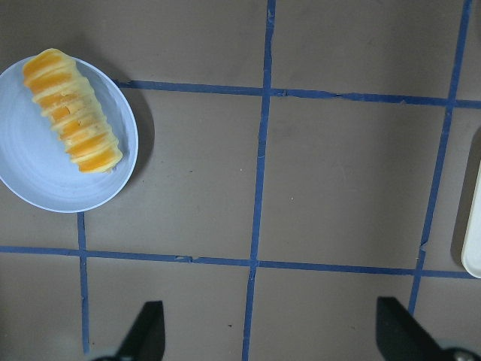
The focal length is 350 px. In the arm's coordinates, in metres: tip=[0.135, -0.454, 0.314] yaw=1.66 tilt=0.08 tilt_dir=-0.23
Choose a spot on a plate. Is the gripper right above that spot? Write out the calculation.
Plate: at (37, 171)
Going straight down, the gripper lands at: (257, 184)
Error right in the picture: about -0.296 m
Error up in the picture: about 0.023 m
Picture right, in the arm's axes = (cos(yaw), sin(yaw)) = (cos(1.66), sin(1.66)) = (-0.089, 0.996)
Picture up, in the arm's axes = (-sin(yaw), cos(yaw)) = (-0.996, -0.089)
Move = error right * picture right + error up * picture up = -0.296 * (-0.089, 0.996) + 0.023 * (-0.996, -0.089) = (0.003, -0.297) m
Goal = tip + move = (0.135, -0.454) + (0.003, -0.297) = (0.138, -0.751) m
Distance to move = sqrt(0.003^2 + (-0.297)^2) = 0.297 m
Lined up (within 0.02 m)? 0.297 >= 0.02, so no
